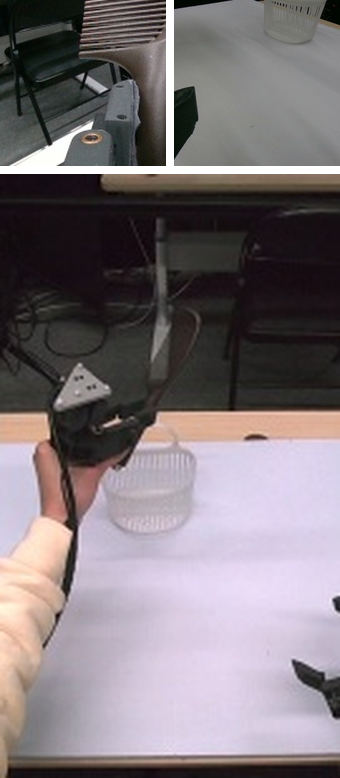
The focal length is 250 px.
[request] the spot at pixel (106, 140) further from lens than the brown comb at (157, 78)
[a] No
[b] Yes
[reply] [a]
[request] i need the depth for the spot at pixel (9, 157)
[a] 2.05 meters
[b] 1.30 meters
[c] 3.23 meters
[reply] [b]
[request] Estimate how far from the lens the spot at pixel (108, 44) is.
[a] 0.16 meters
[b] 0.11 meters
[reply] [b]
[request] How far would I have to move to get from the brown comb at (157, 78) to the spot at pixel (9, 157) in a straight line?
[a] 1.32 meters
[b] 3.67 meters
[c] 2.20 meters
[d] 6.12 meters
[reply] [a]
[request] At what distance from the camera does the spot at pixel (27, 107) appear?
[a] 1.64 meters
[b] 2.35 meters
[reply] [a]
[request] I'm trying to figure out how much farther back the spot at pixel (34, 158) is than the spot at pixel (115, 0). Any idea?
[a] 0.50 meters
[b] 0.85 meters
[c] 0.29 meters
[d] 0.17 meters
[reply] [c]
